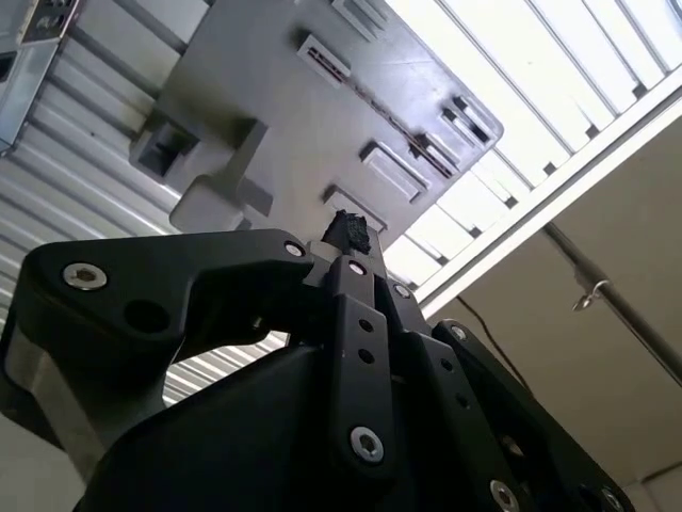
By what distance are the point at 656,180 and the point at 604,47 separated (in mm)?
1110

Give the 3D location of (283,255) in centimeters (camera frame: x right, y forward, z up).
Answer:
(-1.4, 10.6, 0.0)

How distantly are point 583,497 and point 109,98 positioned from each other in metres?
0.357

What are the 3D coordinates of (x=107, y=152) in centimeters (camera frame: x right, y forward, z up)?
(-18.5, 33.2, 8.2)

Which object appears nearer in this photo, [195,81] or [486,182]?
[195,81]

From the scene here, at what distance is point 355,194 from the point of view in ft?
1.137

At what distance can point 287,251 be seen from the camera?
110 mm

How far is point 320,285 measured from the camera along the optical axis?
112mm

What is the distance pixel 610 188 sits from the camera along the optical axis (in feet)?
3.848

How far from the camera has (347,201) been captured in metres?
0.343

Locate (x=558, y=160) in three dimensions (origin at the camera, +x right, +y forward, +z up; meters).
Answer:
(0.179, 0.341, 0.077)

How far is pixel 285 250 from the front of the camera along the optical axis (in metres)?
0.108

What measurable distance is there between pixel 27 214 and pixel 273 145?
226 millimetres

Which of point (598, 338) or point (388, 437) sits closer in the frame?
point (388, 437)

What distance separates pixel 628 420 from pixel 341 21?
190.8 cm

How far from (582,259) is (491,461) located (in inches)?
22.30

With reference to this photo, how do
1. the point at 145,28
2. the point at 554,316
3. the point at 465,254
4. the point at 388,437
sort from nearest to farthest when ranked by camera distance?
the point at 388,437 → the point at 145,28 → the point at 465,254 → the point at 554,316

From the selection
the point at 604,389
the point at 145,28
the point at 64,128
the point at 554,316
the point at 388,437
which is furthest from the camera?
the point at 604,389

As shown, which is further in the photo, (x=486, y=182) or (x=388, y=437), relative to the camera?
(x=486, y=182)

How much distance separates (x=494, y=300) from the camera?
1426mm

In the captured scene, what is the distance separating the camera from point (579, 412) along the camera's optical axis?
172.5 cm

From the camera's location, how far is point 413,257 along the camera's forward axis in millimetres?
391

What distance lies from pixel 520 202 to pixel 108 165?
1.131 ft
